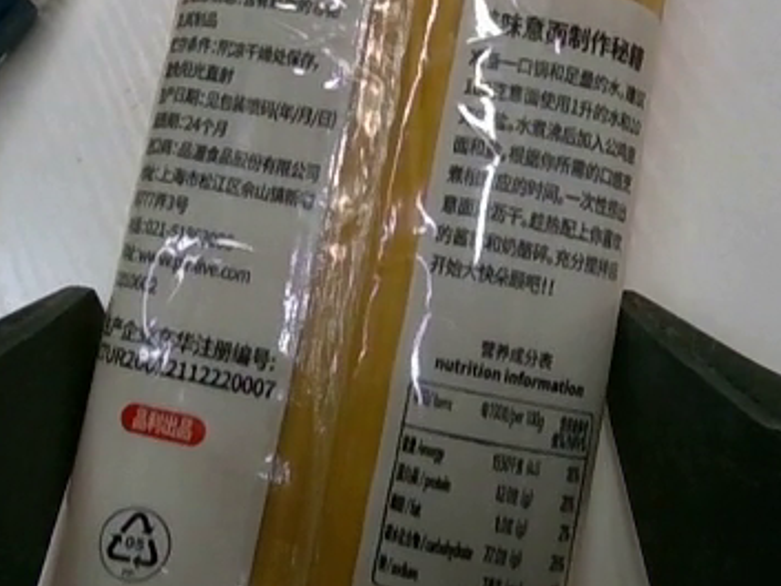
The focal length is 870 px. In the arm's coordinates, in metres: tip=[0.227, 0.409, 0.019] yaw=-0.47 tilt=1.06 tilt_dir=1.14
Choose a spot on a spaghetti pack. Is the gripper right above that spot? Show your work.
Spaghetti pack: at (332, 467)
Where the gripper would land: (346, 312)
Offset right in the picture ≈ 0.001 m
Offset up in the picture ≈ -0.023 m
Picture right, in the arm's axes = (cos(yaw), sin(yaw)) = (cos(-0.47), sin(-0.47)) = (0.892, -0.453)
Picture up, in the arm's axes = (-sin(yaw), cos(yaw)) = (0.453, 0.892)
Move = offset right × picture right + offset up × picture up = 0.001 × (0.892, -0.453) + (-0.023) × (0.453, 0.892) = (-0.010, -0.021) m
New position = tip + move = (0.227, 0.409) + (-0.010, -0.021) = (0.217, 0.388) m
Length of the move = √((-0.010)² + (-0.021)²) = 0.023 m
Lined up (within 0.02 m)? 0.023 ≥ 0.02, so no
